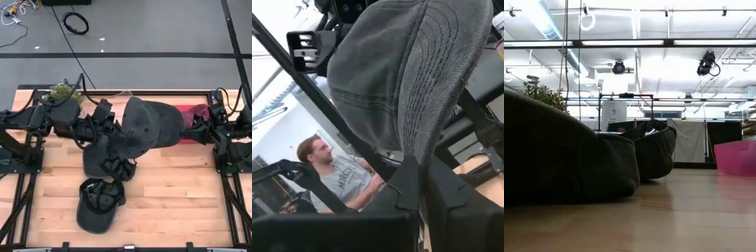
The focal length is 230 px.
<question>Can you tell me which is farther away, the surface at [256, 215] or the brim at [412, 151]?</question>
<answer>The surface at [256, 215]</answer>
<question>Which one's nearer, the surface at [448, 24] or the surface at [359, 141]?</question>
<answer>The surface at [448, 24]</answer>
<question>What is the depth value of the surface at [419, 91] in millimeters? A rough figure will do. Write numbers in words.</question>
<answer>One hundred eight millimetres</answer>
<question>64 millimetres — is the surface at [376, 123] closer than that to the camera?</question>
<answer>No</answer>
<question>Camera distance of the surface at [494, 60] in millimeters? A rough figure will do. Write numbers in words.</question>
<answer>One thousand one hundred eighty-six millimetres</answer>
